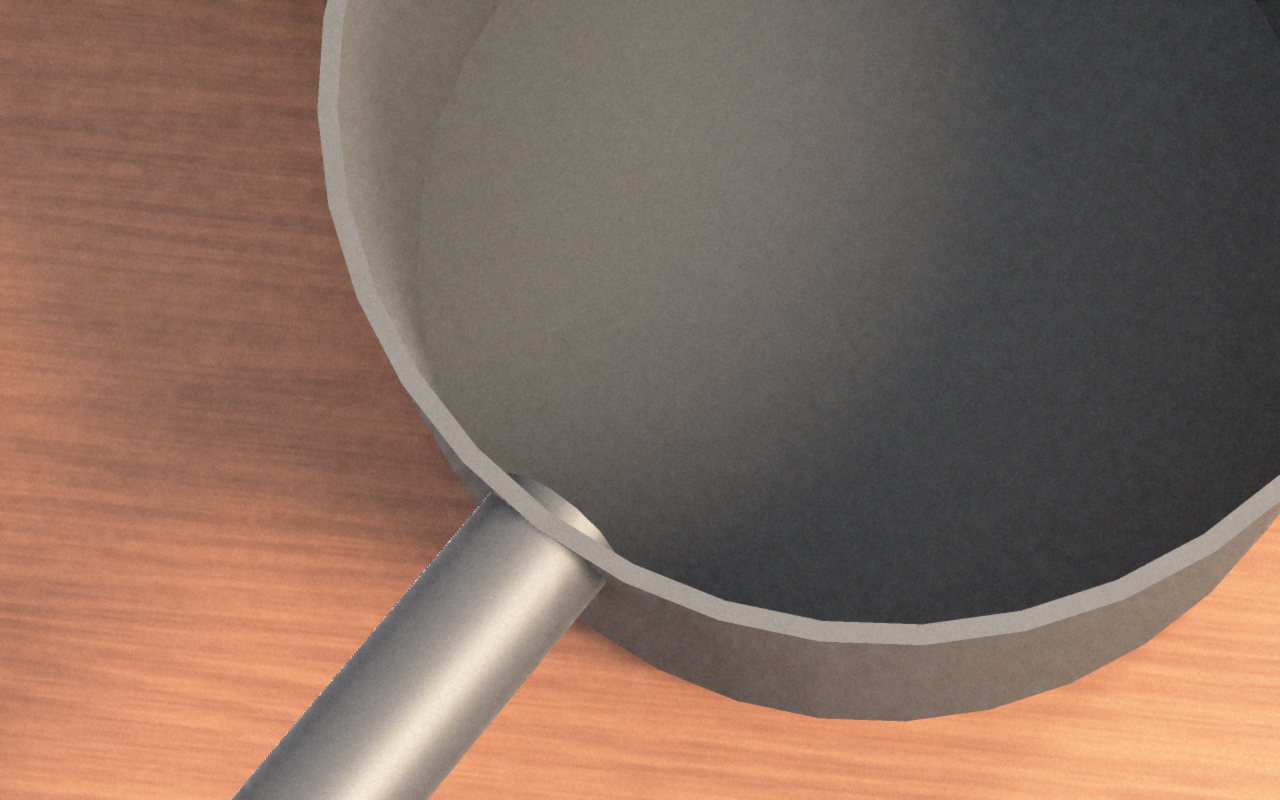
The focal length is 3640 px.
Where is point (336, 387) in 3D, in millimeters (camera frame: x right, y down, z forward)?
(-53, -2, 630)

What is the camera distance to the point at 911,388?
0.622m

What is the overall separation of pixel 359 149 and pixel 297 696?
106 millimetres

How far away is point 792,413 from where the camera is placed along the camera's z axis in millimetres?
622

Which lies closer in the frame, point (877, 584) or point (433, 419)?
point (433, 419)

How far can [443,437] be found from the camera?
1.740 ft

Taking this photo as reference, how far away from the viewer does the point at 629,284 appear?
24.73 inches

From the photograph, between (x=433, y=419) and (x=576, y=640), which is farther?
(x=576, y=640)

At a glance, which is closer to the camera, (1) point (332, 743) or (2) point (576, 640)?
(1) point (332, 743)

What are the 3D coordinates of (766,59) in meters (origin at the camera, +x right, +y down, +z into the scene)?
(0.022, -0.060, 0.636)

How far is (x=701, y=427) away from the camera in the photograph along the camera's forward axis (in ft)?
2.040

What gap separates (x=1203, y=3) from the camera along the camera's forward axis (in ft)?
2.084

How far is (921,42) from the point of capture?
63.6 cm

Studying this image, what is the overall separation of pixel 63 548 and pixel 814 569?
0.129 metres

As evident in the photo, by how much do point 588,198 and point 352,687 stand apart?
0.462ft

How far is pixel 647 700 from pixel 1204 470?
102 millimetres

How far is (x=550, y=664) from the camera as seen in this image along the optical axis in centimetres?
61.8

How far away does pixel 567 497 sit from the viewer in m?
0.620

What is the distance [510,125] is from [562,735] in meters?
0.107

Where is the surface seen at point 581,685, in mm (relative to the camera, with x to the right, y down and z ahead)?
(-10, 48, 617)

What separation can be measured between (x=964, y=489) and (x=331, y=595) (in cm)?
10.9
